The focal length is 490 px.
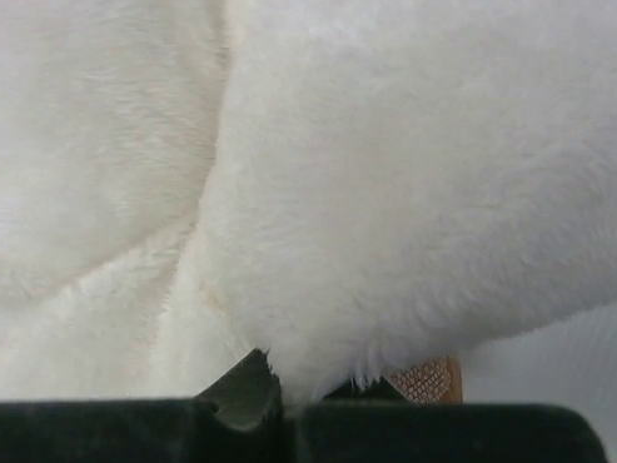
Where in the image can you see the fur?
(428, 198)

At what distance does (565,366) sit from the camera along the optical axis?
25.1 centimetres

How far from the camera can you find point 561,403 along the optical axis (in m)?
0.257

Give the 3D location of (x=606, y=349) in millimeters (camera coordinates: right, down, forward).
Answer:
(154, 61, 243)

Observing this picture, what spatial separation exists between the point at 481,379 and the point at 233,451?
254 millimetres

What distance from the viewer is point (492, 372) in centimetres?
26.4

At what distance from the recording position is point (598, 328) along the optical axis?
0.796 ft

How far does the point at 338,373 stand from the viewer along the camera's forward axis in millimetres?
91

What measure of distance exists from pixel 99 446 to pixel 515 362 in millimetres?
266

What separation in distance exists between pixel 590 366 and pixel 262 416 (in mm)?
241

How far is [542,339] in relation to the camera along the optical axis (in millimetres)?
253

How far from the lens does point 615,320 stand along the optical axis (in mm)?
239

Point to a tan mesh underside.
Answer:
(428, 379)

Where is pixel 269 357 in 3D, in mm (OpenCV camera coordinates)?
(-8, 26, 101)

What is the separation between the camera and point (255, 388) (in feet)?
0.277

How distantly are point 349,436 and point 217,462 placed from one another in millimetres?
15
